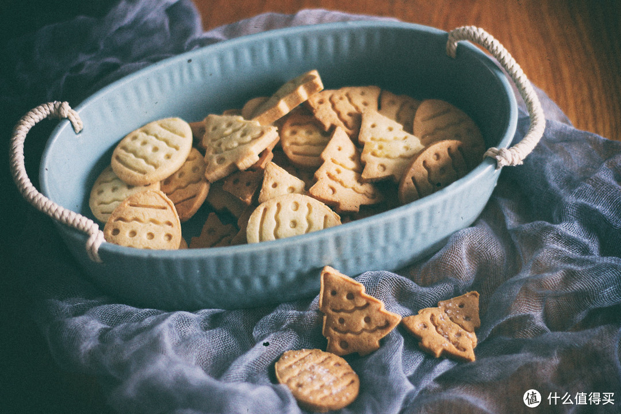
Between the oval cookie at [289, 218] and the surface at [72, 34], the lens is nearest to the oval cookie at [289, 218].
Between the surface at [390, 56] and the white rope at [30, 188], the lens is nearest to the white rope at [30, 188].
Between the surface at [210, 284] and the surface at [383, 67], the lens is nearest to the surface at [210, 284].
